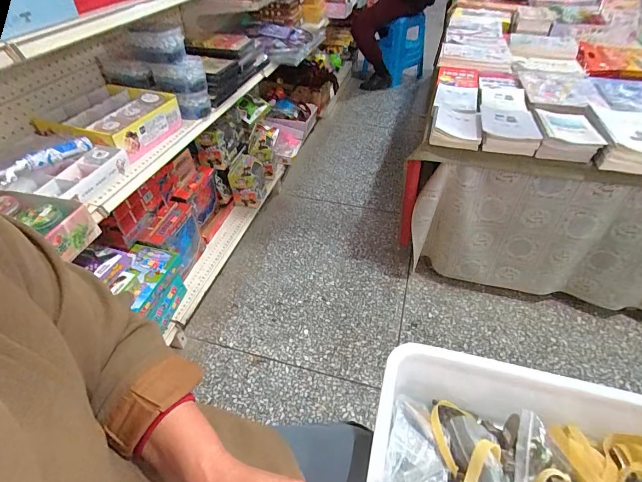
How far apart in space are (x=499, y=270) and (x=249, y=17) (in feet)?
5.190

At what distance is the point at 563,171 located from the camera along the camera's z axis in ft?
3.281

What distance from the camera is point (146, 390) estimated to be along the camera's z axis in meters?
0.334

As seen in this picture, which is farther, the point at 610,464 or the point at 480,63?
the point at 480,63

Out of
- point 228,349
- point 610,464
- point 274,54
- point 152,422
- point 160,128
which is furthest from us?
point 274,54

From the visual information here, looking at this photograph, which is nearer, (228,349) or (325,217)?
(228,349)

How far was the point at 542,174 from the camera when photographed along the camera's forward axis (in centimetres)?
102.1

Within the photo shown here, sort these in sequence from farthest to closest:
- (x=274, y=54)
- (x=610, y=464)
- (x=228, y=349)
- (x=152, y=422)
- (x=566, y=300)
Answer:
(x=274, y=54) > (x=566, y=300) > (x=228, y=349) > (x=610, y=464) > (x=152, y=422)

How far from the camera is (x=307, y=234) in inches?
61.15

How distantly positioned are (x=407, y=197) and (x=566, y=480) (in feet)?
2.967

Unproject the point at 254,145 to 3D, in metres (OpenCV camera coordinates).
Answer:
(-0.284, -0.406, 1.501)

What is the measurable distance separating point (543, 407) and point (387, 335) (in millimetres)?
663

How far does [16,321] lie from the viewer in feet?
0.656

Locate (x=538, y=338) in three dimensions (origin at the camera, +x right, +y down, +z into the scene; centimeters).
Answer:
(74.5, 33.6, 120.6)

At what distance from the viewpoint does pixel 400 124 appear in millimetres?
2417

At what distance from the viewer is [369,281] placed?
1.374 m

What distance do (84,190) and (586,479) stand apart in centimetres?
101.8

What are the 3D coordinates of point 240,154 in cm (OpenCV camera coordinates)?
(-32.4, -34.6, 140.8)

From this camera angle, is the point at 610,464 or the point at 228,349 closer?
the point at 610,464

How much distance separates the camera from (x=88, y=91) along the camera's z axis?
0.998 metres

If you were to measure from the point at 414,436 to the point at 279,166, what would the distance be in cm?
138.8

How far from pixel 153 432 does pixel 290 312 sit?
3.111 ft

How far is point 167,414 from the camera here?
1.075 feet
